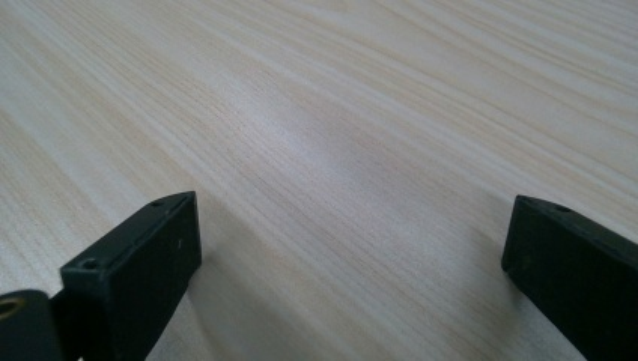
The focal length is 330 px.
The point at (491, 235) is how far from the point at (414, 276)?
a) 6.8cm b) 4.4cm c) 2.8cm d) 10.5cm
c
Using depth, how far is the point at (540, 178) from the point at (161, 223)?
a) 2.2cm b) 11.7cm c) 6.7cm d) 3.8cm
b
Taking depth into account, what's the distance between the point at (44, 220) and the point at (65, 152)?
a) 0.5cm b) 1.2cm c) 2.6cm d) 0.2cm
c
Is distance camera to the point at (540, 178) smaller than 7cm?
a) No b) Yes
a
